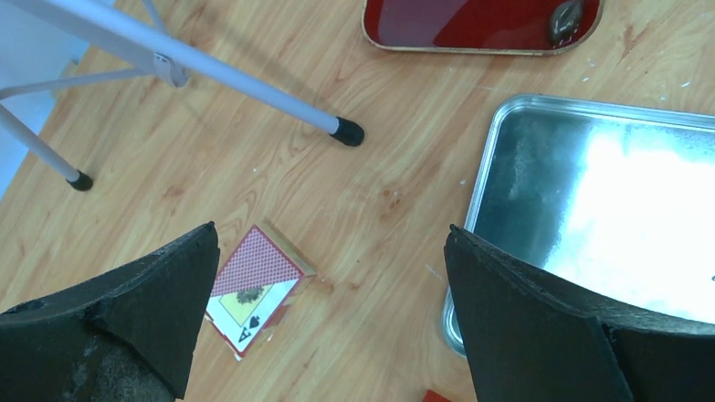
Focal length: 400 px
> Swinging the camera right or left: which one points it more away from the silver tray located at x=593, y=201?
Left.
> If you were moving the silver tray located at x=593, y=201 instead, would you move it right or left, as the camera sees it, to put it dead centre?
Left.
